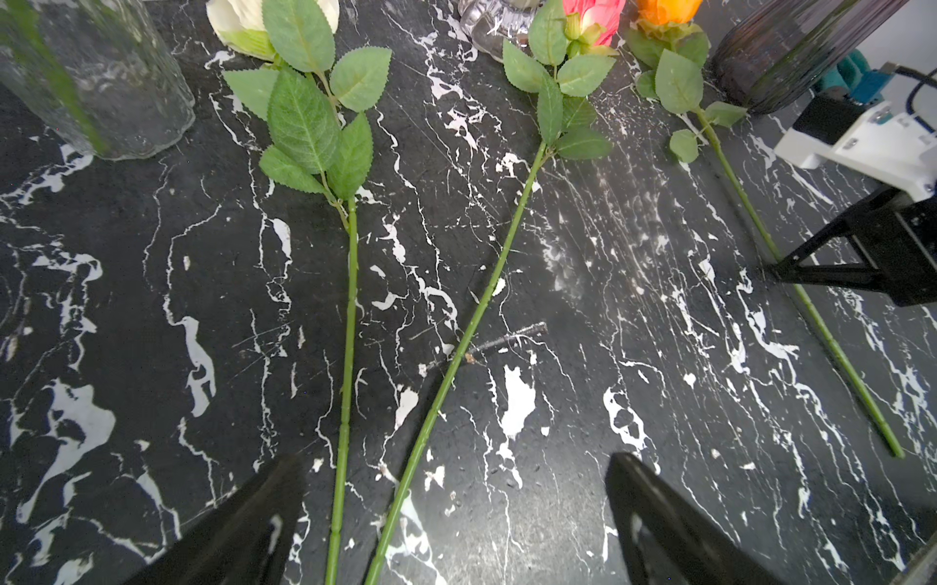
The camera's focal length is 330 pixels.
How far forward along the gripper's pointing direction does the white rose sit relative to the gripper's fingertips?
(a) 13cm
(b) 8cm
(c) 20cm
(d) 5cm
c
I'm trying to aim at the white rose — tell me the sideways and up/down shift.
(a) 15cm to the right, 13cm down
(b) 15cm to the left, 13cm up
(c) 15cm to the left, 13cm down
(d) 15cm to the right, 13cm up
b
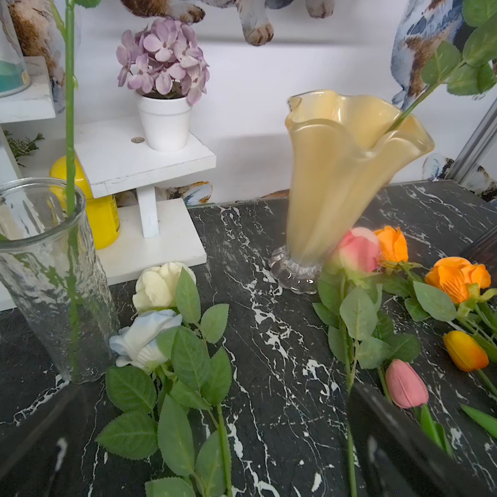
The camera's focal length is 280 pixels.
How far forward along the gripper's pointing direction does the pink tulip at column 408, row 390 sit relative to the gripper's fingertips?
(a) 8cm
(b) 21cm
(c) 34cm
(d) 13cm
d
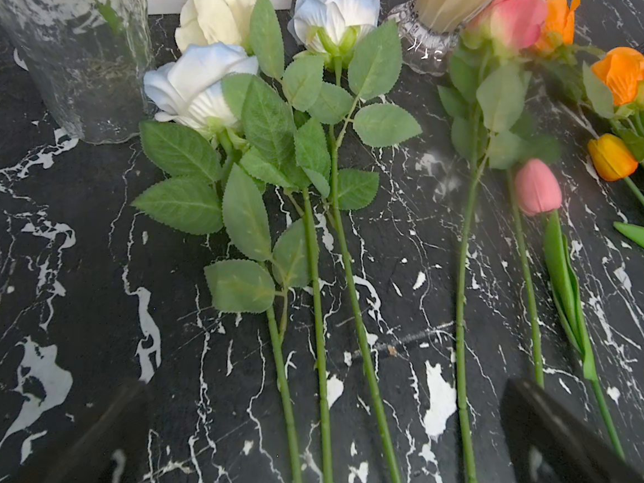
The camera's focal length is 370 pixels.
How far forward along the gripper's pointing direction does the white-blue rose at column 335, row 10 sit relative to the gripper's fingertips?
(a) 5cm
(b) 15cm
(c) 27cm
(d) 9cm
c
